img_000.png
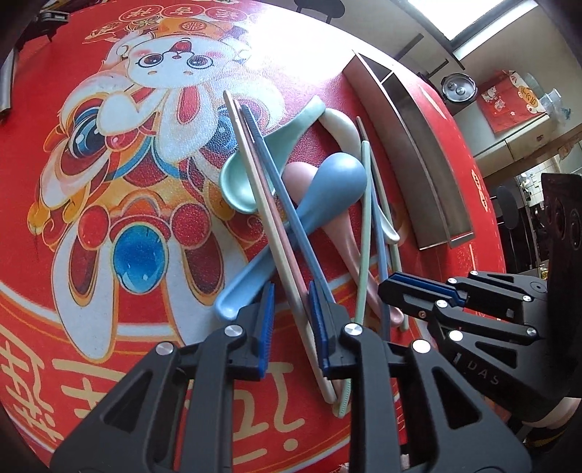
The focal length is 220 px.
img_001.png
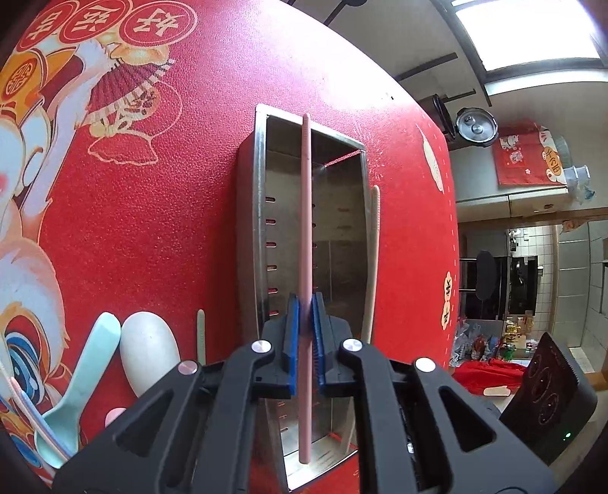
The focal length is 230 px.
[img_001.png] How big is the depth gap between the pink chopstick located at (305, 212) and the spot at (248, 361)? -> 0.054 m
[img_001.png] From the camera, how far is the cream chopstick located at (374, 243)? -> 0.165 m
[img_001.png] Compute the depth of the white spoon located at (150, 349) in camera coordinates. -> 0.097 m
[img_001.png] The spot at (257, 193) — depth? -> 0.114 m
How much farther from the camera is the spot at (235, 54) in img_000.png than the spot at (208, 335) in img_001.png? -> 0.053 m
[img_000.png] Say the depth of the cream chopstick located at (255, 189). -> 0.123 m
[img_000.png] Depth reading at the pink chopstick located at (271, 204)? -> 0.127 m
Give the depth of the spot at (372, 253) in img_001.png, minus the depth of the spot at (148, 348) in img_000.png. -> 0.072 m
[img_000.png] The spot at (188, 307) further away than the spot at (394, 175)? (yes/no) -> No
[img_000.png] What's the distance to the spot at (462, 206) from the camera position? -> 0.220 m
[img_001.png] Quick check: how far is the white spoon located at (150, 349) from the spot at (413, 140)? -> 0.422 m
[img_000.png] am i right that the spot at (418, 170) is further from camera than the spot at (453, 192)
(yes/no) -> No
